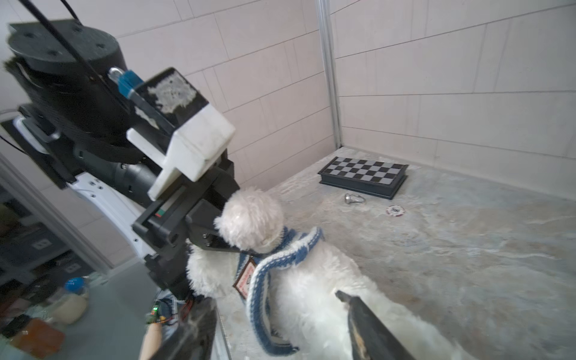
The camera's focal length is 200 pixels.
Prompt: Tell me the gap between the fingertips and the blue-and-white striped shirt seen at (280,259).
(A) 20.2 cm
(B) 4.9 cm
(C) 9.9 cm
(D) 41.3 cm
Response: (B)

